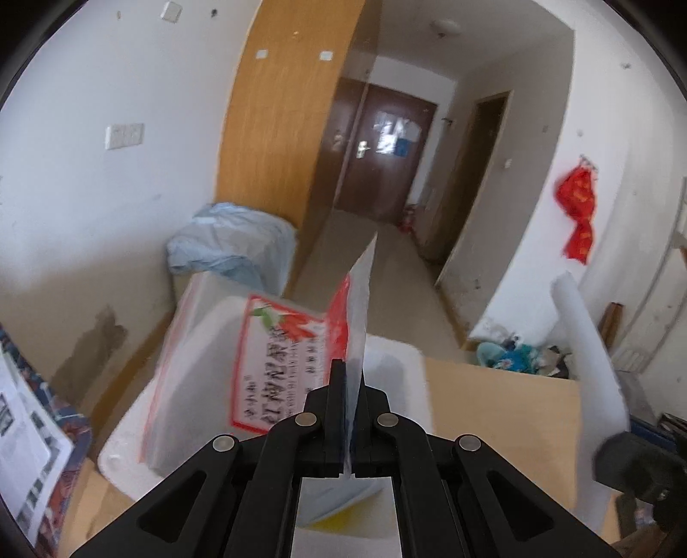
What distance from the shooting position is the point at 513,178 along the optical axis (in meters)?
1.414

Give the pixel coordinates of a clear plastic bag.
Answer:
(272, 360)

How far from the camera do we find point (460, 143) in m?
2.387

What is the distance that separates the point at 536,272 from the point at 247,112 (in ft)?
6.572

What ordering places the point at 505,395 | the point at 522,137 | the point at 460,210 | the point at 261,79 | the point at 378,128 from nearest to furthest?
1. the point at 505,395
2. the point at 261,79
3. the point at 522,137
4. the point at 460,210
5. the point at 378,128

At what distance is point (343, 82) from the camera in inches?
46.02

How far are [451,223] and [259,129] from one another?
2242mm

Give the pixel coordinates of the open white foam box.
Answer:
(129,447)

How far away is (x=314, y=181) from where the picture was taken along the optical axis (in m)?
1.458

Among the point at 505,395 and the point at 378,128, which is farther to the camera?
the point at 378,128

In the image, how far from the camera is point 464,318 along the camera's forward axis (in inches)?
71.61

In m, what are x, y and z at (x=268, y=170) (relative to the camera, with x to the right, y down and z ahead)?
(-0.429, -0.721, 1.314)

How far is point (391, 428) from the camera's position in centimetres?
7.7

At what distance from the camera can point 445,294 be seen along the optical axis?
2218 millimetres

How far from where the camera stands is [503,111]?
1499 millimetres

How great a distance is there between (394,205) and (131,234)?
140.82 inches

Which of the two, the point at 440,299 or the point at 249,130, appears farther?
the point at 440,299

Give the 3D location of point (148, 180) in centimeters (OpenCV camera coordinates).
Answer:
(-79.5, -47.9, 77.3)

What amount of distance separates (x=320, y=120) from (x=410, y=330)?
1.463 m
